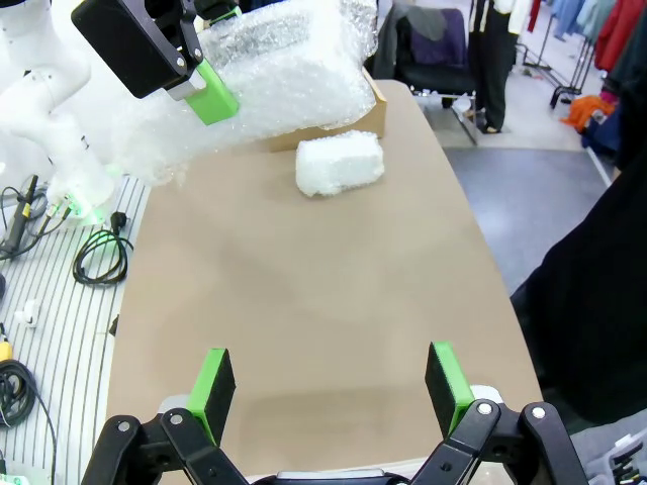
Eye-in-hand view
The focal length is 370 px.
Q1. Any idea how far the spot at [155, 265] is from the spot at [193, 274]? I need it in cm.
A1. about 7.6 centimetres

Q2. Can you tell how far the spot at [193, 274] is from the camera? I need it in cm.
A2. about 54.8 centimetres

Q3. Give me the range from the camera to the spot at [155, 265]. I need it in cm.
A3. about 56.1 centimetres

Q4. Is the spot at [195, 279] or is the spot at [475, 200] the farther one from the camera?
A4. the spot at [475, 200]

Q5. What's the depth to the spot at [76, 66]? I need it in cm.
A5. about 59.2 centimetres

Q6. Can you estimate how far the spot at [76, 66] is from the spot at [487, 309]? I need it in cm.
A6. about 91.4 centimetres

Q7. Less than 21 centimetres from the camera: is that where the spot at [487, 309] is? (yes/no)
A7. no

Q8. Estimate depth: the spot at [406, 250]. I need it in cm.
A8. about 57.0 centimetres

